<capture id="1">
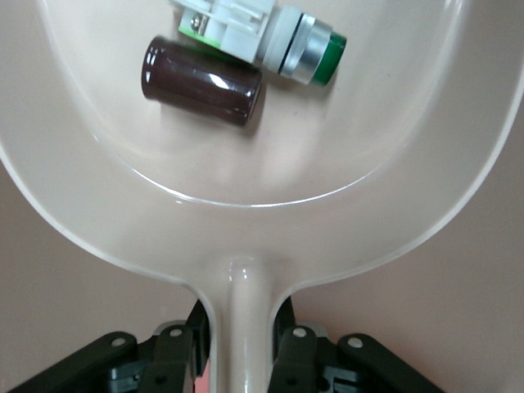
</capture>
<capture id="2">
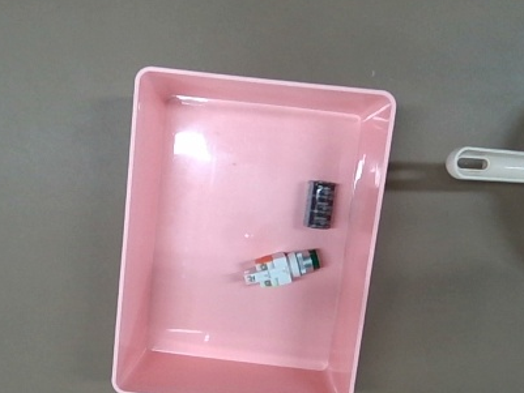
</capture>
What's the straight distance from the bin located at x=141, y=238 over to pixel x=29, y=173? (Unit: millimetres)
approx. 163 mm
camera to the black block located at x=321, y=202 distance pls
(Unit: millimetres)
approx. 557 mm
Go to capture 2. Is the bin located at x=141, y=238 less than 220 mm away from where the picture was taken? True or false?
false
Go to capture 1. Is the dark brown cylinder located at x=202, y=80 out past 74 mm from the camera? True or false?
true
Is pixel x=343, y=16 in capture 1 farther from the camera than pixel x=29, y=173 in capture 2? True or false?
false
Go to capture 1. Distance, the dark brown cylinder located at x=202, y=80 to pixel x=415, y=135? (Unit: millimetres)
approx. 127 mm
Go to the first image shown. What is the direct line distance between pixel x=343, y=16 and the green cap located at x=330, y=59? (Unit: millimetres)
approx. 34 mm
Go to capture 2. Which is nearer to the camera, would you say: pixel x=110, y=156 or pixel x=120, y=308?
pixel x=120, y=308
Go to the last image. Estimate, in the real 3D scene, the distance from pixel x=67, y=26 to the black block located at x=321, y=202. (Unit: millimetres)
approx. 342 mm
